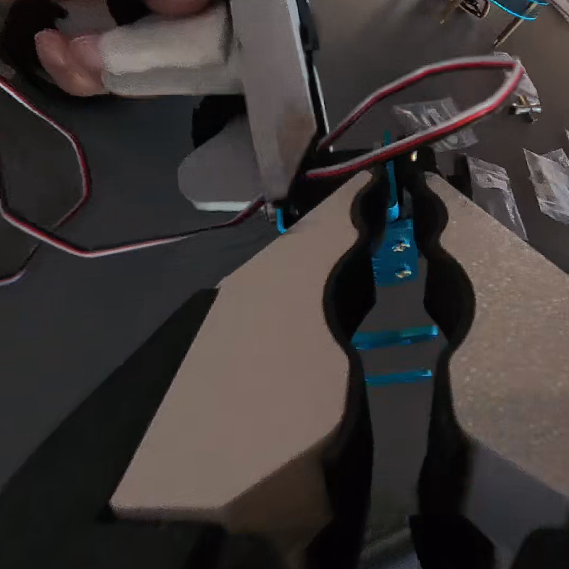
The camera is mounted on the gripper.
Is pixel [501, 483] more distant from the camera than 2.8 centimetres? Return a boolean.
true
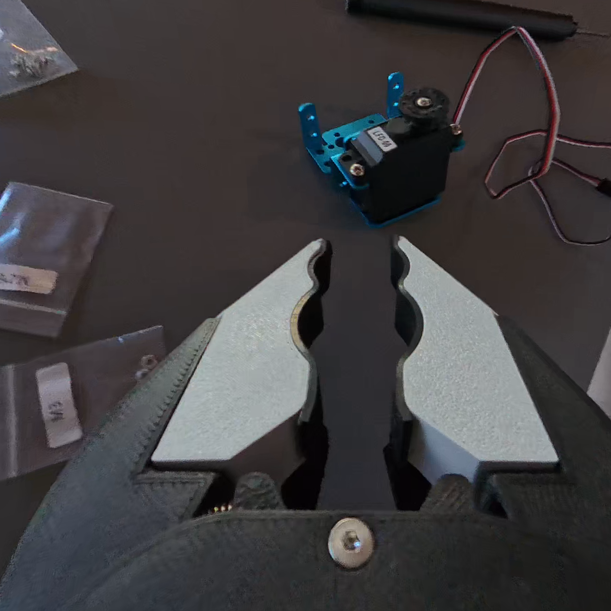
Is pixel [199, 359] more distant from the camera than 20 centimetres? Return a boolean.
false
